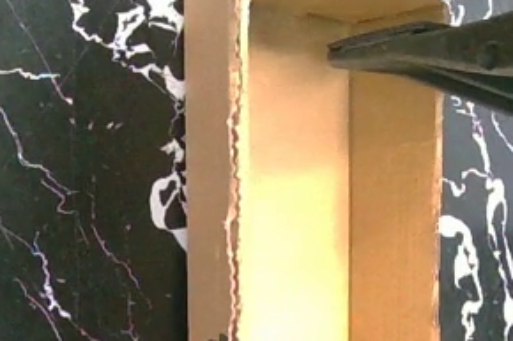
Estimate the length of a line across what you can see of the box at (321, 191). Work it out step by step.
Physical size ≈ 10.6 cm
Endpoints: (188, 190), (439, 193)
Size in pixels = sqrt((439 - 188)^2 + (193 - 190)^2) = 251 px
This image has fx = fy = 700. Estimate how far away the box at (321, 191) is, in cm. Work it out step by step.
Distance = focal length * physical size / size in pixels = 700 * 10.6 / 251 = 29.6 cm
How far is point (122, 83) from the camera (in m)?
0.26
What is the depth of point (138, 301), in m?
0.27
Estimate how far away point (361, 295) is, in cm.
32.5
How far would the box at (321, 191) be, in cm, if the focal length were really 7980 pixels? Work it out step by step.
Distance = focal length * physical size / size in pixels = 7980 * 10.6 / 251 = 337.0 cm
